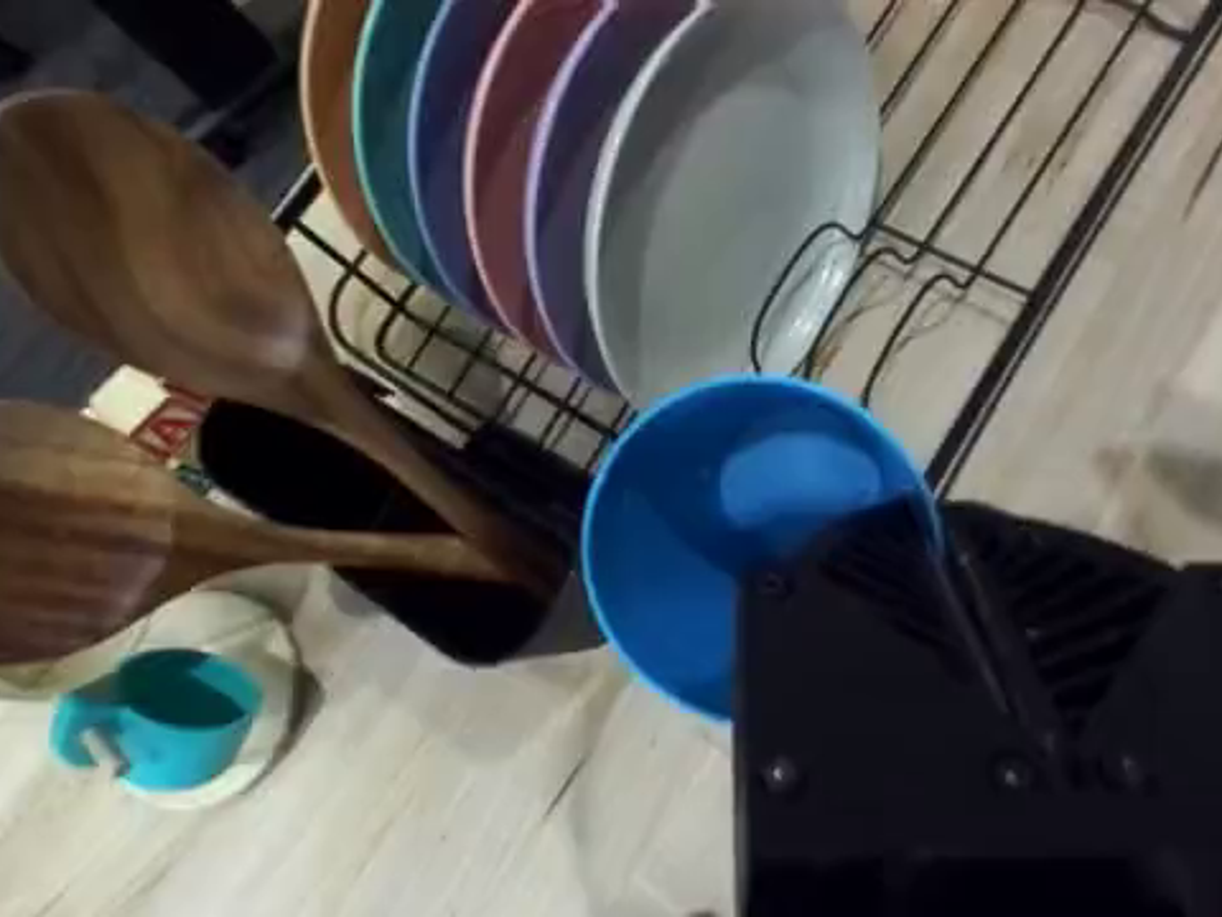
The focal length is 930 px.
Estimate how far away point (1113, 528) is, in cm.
39.6
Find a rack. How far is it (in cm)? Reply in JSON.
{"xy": [1034, 87], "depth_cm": 45.6}
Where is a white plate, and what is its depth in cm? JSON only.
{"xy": [739, 154], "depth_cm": 36.8}
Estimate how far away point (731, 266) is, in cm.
39.2
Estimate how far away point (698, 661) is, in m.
0.195
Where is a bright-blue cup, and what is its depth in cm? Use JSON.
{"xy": [169, 711], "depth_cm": 36.1}
